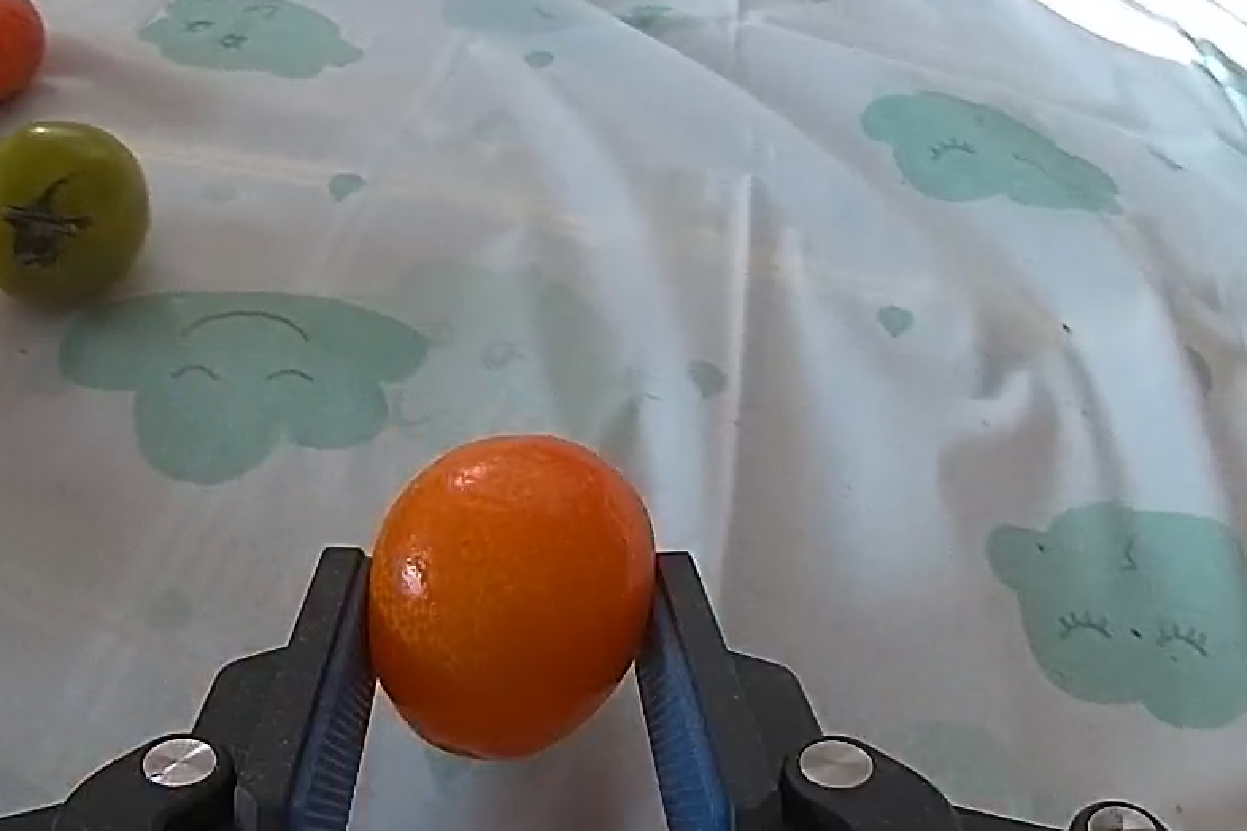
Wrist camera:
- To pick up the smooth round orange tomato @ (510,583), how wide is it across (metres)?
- About 0.032 m
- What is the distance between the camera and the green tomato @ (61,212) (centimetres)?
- About 16.5 cm
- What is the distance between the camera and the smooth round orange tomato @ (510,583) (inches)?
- About 4.0 in
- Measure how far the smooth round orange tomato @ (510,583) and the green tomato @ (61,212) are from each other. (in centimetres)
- About 11.3 cm
